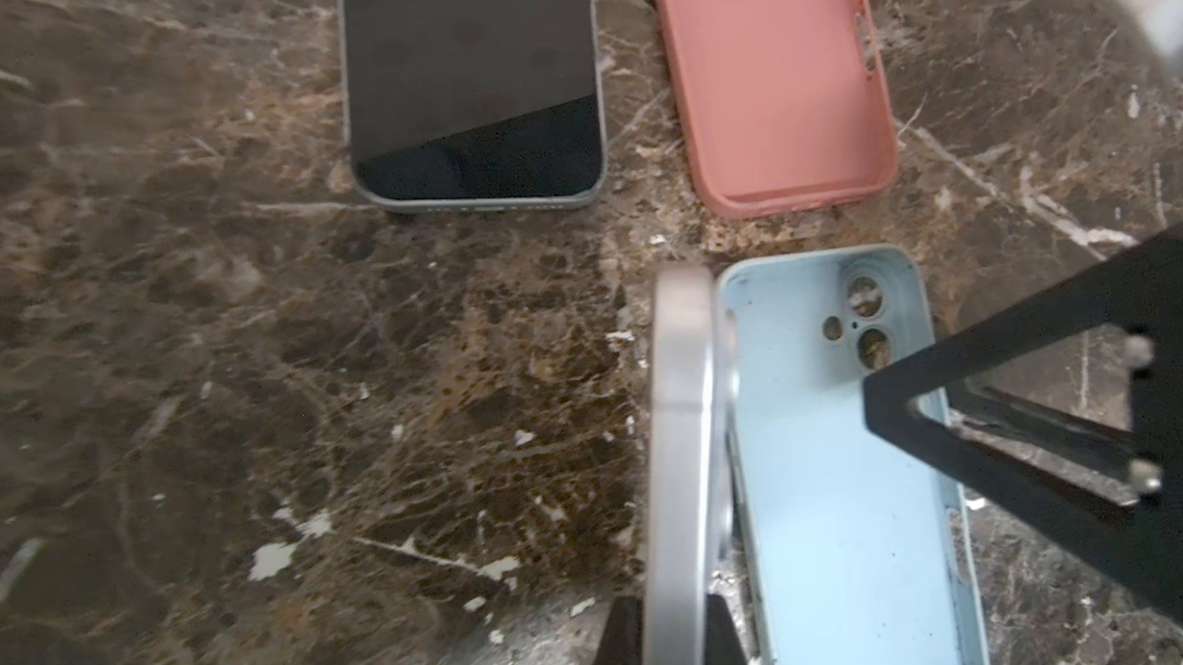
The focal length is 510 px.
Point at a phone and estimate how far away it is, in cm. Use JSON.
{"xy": [470, 75], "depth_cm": 14.9}
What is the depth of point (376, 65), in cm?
14.3
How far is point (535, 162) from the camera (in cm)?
15.1
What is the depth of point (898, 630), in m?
0.170
